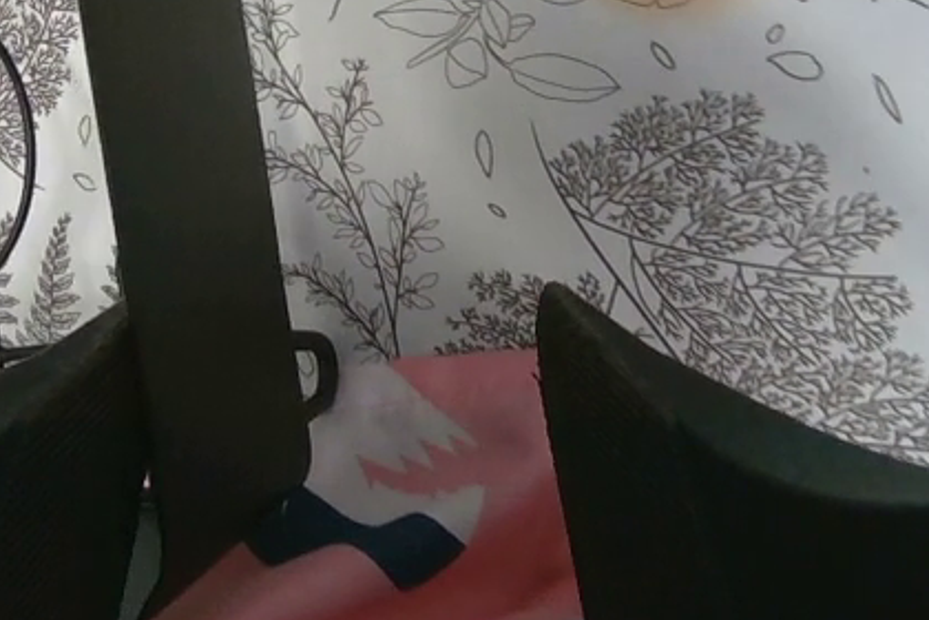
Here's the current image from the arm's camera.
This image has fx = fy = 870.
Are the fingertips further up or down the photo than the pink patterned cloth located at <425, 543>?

The fingertips are further up in the photo.

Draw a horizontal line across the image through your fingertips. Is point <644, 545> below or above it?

In the image, point <644, 545> is below the fingertips.

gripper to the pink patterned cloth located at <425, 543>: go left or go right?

I'd say right.

